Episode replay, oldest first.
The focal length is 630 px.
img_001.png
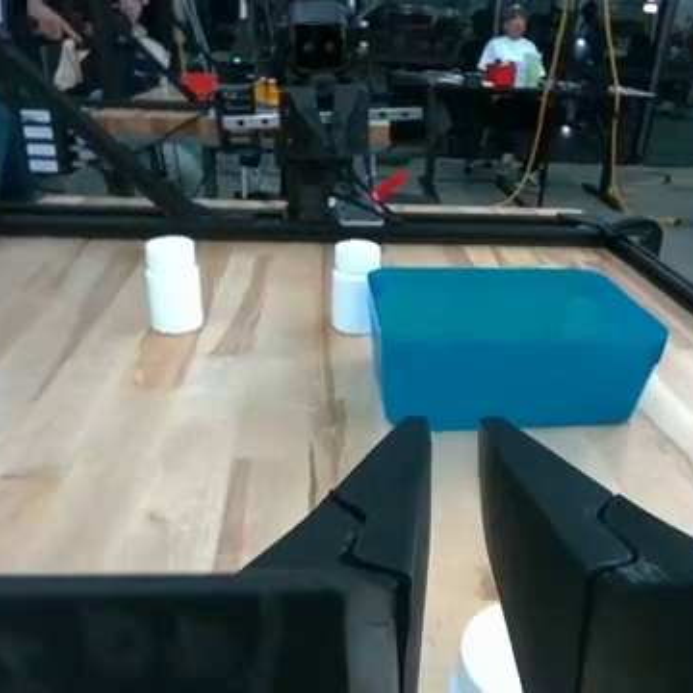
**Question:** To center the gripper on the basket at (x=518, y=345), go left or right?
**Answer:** right

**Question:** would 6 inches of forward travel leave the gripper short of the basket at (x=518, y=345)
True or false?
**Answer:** True

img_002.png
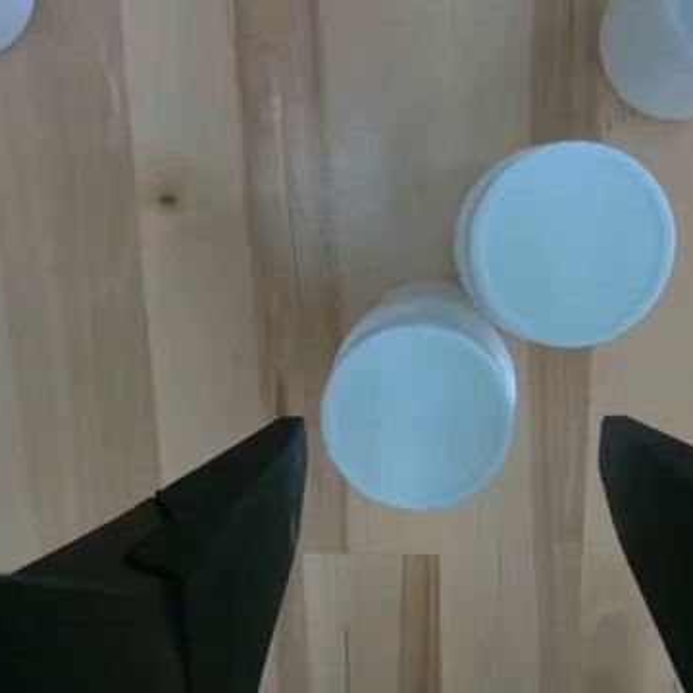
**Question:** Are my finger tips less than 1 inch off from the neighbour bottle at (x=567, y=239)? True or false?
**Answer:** False

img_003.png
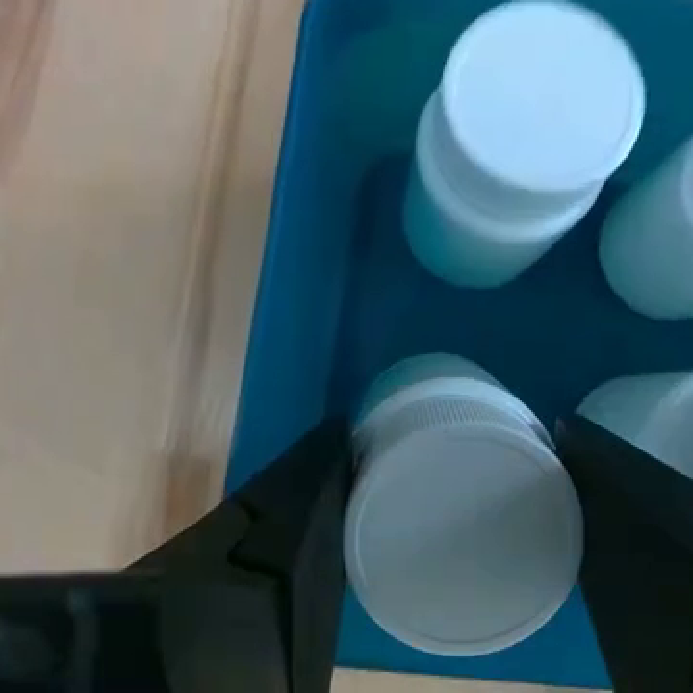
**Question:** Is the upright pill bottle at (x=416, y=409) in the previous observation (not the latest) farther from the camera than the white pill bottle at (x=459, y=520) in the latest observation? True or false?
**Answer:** True

